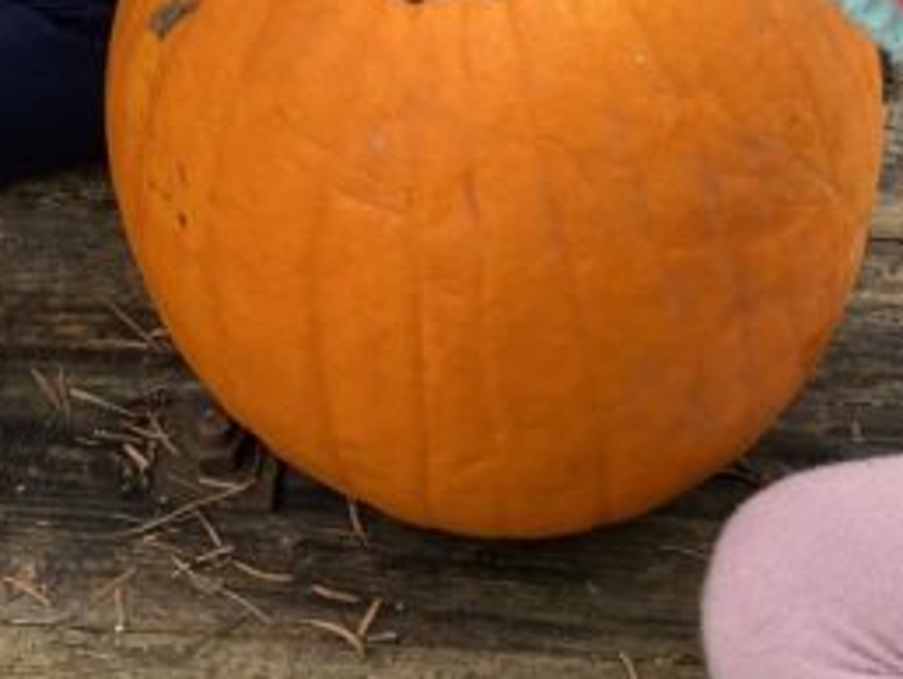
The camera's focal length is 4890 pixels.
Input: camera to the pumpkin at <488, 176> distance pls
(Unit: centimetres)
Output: Maybe 148.8 cm.
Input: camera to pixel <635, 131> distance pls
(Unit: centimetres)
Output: Maybe 149.0 cm.
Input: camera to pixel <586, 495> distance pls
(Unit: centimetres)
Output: Maybe 152.9 cm.
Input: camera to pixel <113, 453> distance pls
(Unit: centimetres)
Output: Maybe 158.7 cm.
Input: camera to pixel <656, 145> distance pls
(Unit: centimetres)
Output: Maybe 149.1 cm.
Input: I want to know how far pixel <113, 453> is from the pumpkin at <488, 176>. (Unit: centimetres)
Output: Straight line: 18.3 cm.
